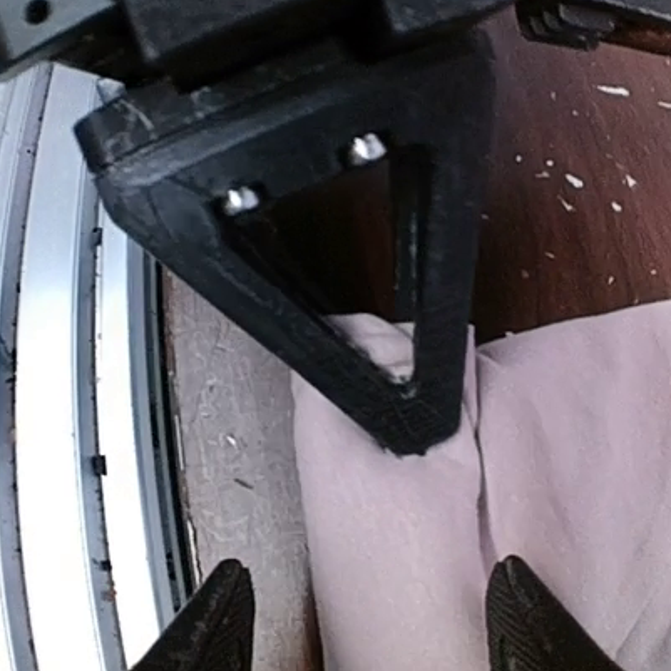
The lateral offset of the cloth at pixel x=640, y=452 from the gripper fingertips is 69 mm right.
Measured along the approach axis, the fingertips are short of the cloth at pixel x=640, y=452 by 38 mm.
